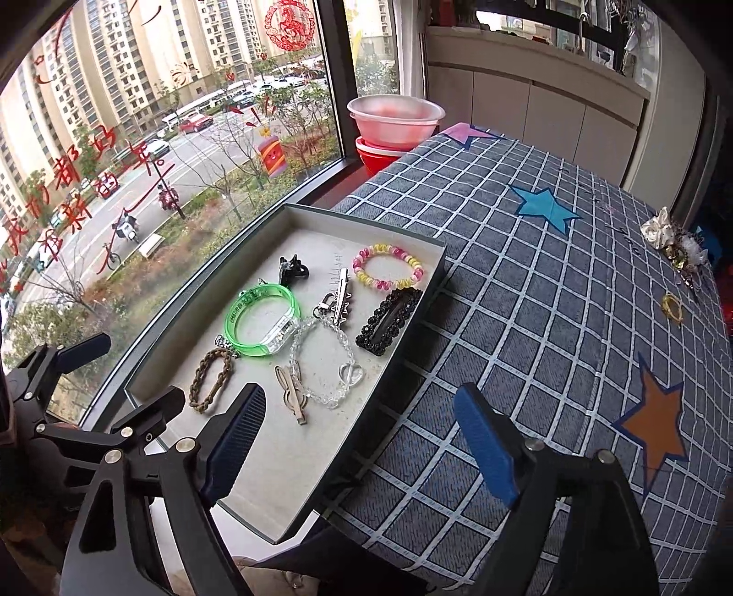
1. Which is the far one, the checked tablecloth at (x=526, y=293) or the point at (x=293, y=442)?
checked tablecloth at (x=526, y=293)
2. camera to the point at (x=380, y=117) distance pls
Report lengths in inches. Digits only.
33.0
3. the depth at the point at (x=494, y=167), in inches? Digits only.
16.3
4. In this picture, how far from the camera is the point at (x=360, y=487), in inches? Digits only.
7.1
